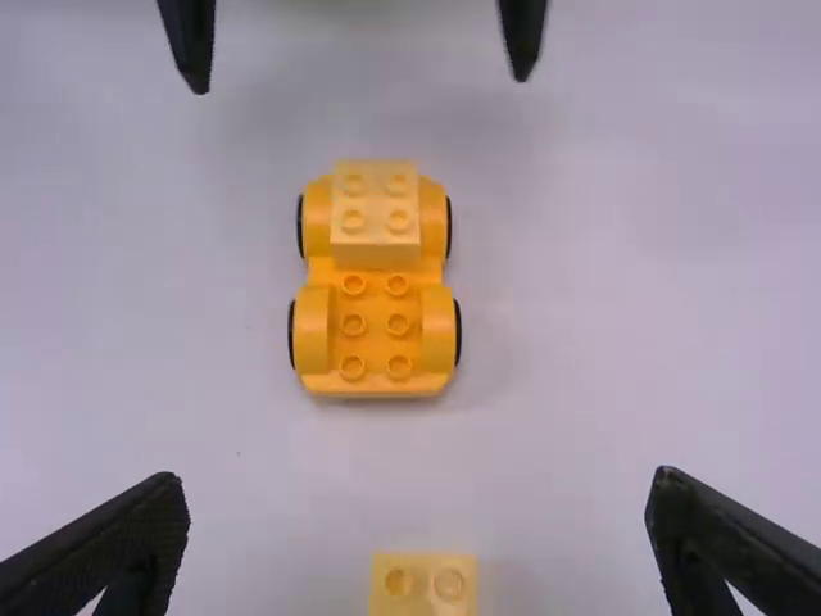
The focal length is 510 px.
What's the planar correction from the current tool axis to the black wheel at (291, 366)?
Left: 4.4 cm / down: 2.2 cm
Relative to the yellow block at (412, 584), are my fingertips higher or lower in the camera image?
Higher
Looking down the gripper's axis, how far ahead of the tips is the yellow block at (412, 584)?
2.7 cm
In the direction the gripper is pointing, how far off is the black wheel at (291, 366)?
8.3 cm
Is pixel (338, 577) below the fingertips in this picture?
Yes
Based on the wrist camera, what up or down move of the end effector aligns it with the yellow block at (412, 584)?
Down: 6.3 cm
